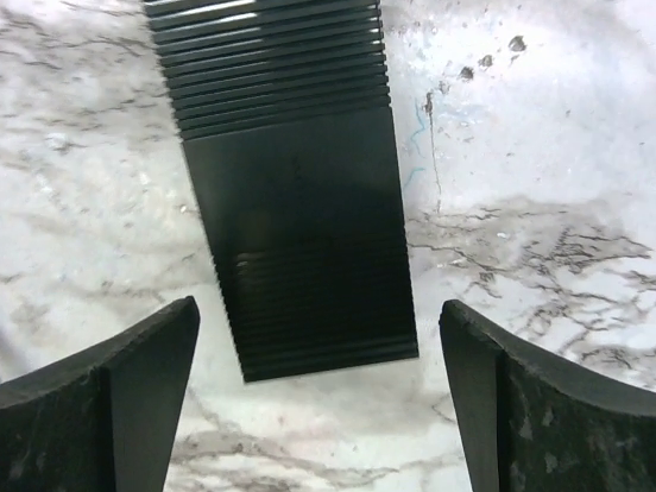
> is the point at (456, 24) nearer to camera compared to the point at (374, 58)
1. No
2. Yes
1
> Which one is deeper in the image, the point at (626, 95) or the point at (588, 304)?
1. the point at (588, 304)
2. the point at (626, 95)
1
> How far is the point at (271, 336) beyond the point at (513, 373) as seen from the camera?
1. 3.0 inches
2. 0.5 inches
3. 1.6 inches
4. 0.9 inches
1
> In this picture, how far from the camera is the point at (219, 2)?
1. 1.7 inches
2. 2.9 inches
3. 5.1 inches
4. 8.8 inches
3
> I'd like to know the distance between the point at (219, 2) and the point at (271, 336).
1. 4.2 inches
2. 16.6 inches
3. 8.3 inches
1
